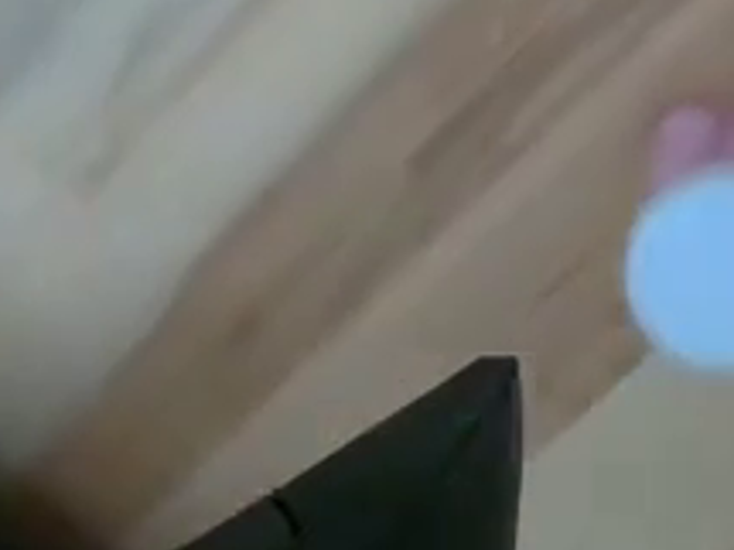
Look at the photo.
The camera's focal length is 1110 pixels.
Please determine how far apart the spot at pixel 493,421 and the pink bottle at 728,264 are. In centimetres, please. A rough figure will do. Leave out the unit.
6
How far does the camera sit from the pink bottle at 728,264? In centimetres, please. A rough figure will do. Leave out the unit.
13
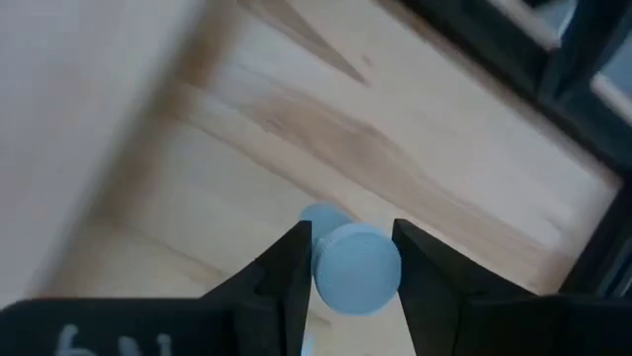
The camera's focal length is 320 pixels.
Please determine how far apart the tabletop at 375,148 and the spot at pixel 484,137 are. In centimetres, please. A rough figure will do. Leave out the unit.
7
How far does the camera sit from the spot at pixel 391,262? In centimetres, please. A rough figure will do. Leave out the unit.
9
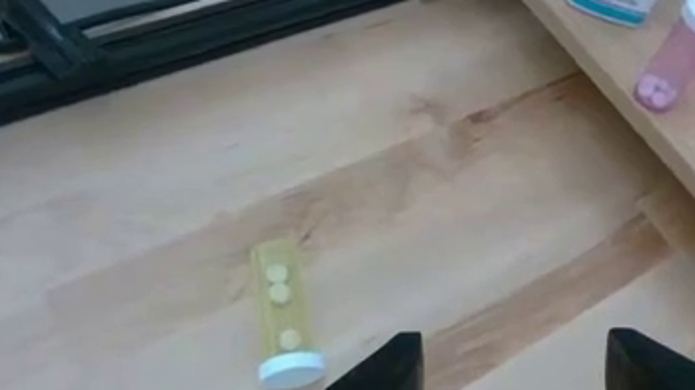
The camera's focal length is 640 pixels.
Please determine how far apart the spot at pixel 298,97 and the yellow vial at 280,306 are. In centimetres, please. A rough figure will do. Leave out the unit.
13
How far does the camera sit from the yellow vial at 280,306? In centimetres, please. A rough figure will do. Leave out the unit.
30
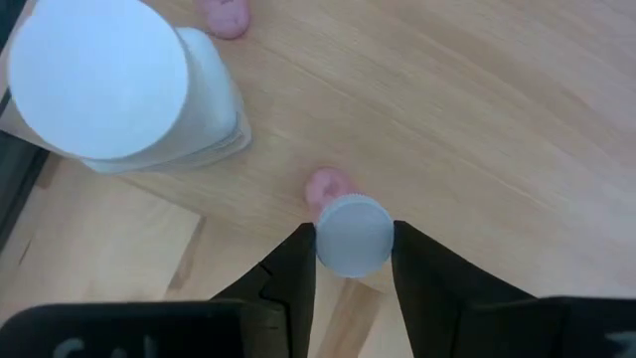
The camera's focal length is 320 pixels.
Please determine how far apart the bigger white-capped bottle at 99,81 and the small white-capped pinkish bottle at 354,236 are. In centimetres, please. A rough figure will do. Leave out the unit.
8
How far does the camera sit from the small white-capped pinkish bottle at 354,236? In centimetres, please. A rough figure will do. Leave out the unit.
10
